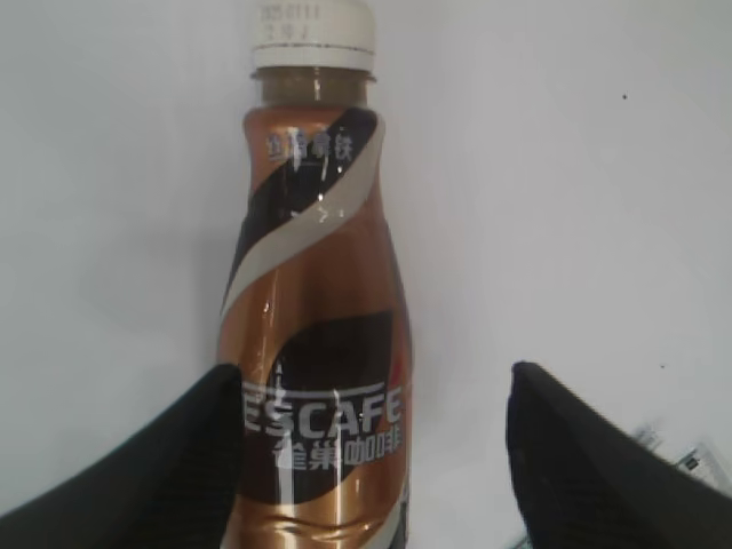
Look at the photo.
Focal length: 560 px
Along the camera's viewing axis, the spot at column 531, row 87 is 7.8in out.
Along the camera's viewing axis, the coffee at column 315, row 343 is 5.5in out.
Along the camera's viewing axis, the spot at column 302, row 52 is 5.4in out.
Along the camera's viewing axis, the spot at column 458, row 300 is 8.2in out.
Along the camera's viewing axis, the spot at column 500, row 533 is 9.4in out.
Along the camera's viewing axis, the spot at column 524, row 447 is 4.3in out.
